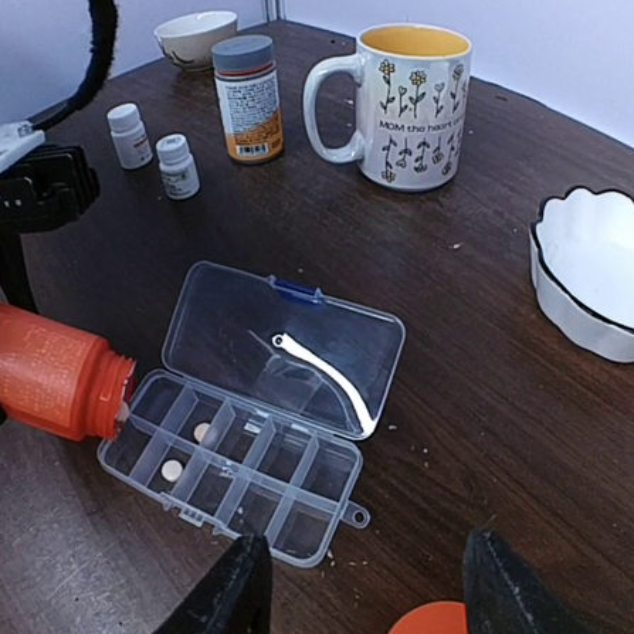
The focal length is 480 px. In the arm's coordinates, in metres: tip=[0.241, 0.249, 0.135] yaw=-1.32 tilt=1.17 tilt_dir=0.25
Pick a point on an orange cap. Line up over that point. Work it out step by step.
Orange cap: at (434, 623)
Where the gripper would land: (370, 617)
Error right in the picture ≈ 0.029 m
Error up in the picture ≈ -0.004 m
Picture right, in the arm's axes = (cos(yaw), sin(yaw)) = (cos(-1.32), sin(-1.32)) = (0.248, -0.969)
Picture up, in the arm's axes = (-sin(yaw), cos(yaw)) = (0.969, 0.248)
Move = error right × picture right + error up × picture up = 0.029 × (0.248, -0.969) + (-0.004) × (0.969, 0.248) = (0.003, -0.029) m
New position = tip + move = (0.241, 0.249) + (0.003, -0.029) = (0.244, 0.220) m
Length of the move = √(0.003² + (-0.029)²) = 0.029 m
Already lined up (within 0.02 m)? 0.029 ≥ 0.02, so no
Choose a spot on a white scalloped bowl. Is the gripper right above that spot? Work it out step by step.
White scalloped bowl: at (624, 280)
Where the gripper would land: (370, 617)
Error right in the picture ≈ 0.188 m
Error up in the picture ≈ 0.201 m
Picture right, in the arm's axes = (cos(yaw), sin(yaw)) = (cos(-1.32), sin(-1.32)) = (0.248, -0.969)
Picture up, in the arm's axes = (-sin(yaw), cos(yaw)) = (0.969, 0.248)
Move = error right × picture right + error up × picture up = 0.188 × (0.248, -0.969) + 0.201 × (0.969, 0.248) = (0.241, -0.132) m
New position = tip + move = (0.241, 0.249) + (0.241, -0.132) = (0.482, 0.117) m
Length of the move = √(0.241² + (-0.132)²) = 0.275 m
Lined up (within 0.02 m)? 0.275 ≥ 0.02, so no
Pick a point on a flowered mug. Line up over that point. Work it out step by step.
Flowered mug: at (406, 67)
Where the gripper would land: (370, 617)
Error right in the picture ≈ 0.032 m
Error up in the picture ≈ 0.297 m
Picture right, in the arm's axes = (cos(yaw), sin(yaw)) = (cos(-1.32), sin(-1.32)) = (0.248, -0.969)
Picture up, in the arm's axes = (-sin(yaw), cos(yaw)) = (0.969, 0.248)
Move = error right × picture right + error up × picture up = 0.032 × (0.248, -0.969) + 0.297 × (0.969, 0.248) = (0.296, 0.043) m
New position = tip + move = (0.241, 0.249) + (0.296, 0.043) = (0.537, 0.292) m
Length of the move = √(0.296² + 0.043²) = 0.299 m
Already lined up (within 0.02 m)? 0.299 ≥ 0.02, so no
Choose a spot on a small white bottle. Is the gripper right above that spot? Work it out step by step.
Small white bottle: at (126, 126)
Where the gripper would land: (370, 617)
Error right in the picture ≈ -0.216 m
Error up in the picture ≈ 0.363 m
Picture right, in the arm's axes = (cos(yaw), sin(yaw)) = (cos(-1.32), sin(-1.32)) = (0.248, -0.969)
Picture up, in the arm's axes = (-sin(yaw), cos(yaw)) = (0.969, 0.248)
Move = error right × picture right + error up × picture up = -0.216 × (0.248, -0.969) + 0.363 × (0.969, 0.248) = (0.298, 0.299) m
New position = tip + move = (0.241, 0.249) + (0.298, 0.299) = (0.539, 0.548) m
Length of the move = √(0.298² + 0.299²) = 0.422 m
Lined up (within 0.02 m)? 0.422 ≥ 0.02, so no
